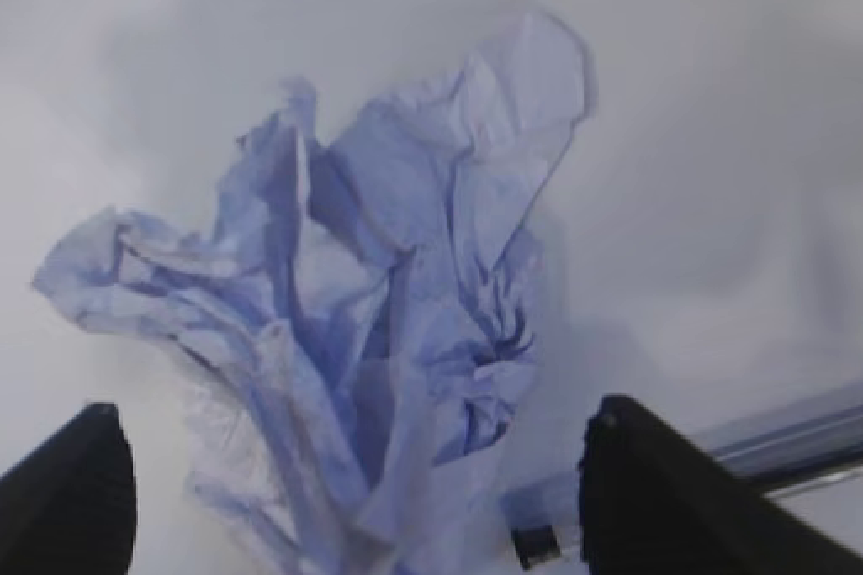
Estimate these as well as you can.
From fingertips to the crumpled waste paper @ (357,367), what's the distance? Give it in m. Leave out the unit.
0.009
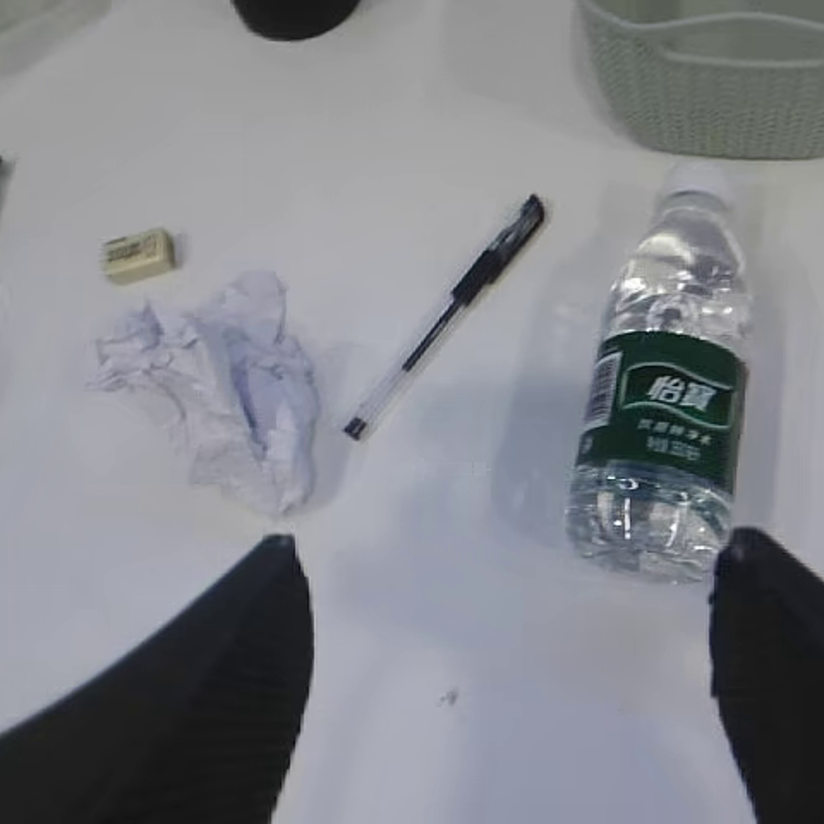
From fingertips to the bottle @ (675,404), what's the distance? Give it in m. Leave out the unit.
0.195
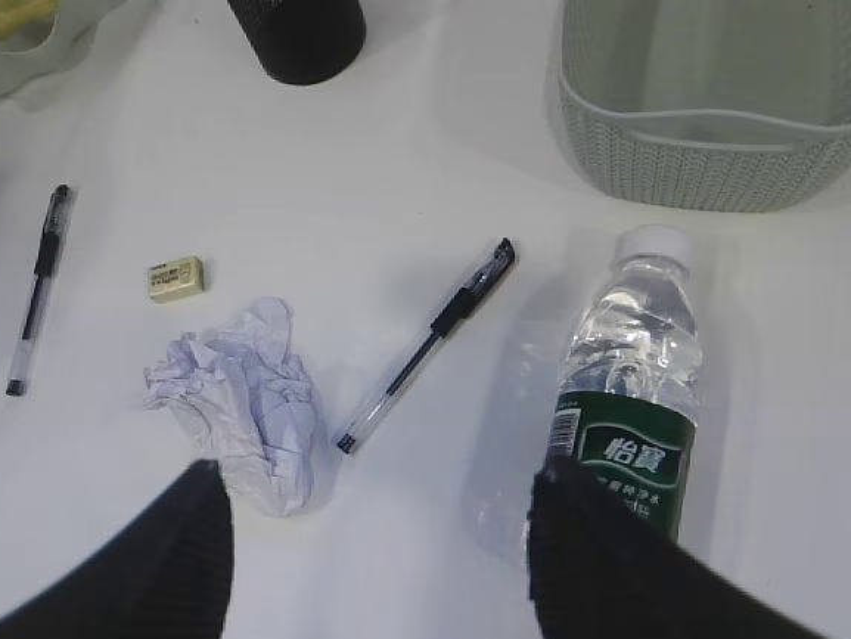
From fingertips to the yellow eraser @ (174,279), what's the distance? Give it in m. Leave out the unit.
0.358
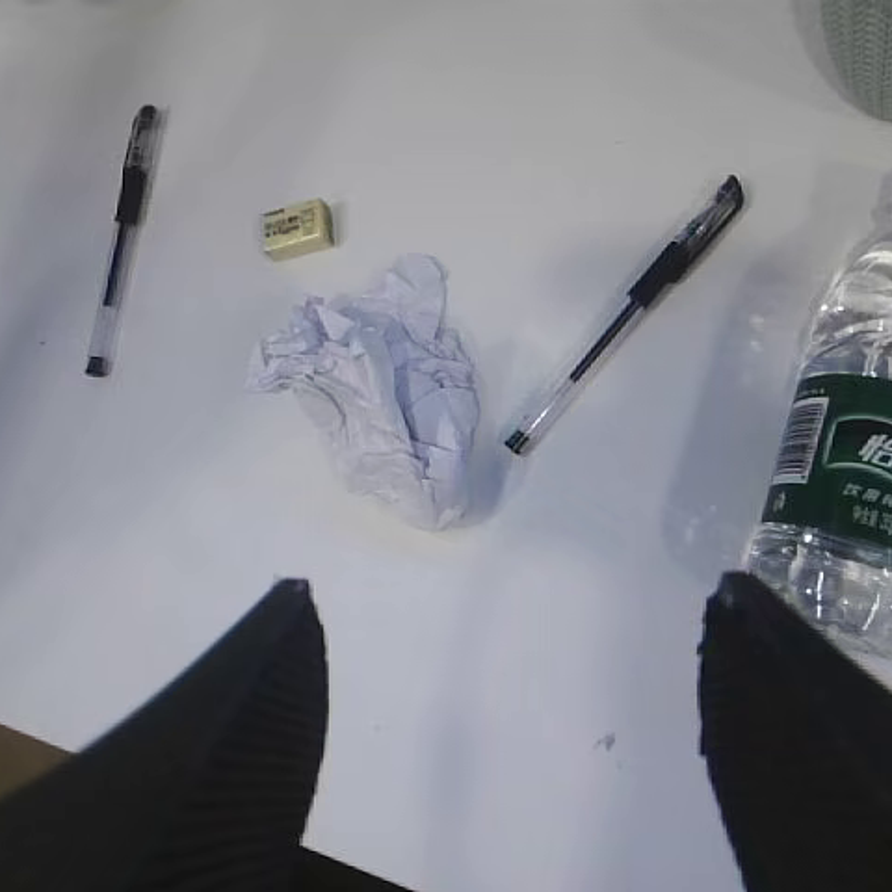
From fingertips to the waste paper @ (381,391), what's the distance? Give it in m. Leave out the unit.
0.233
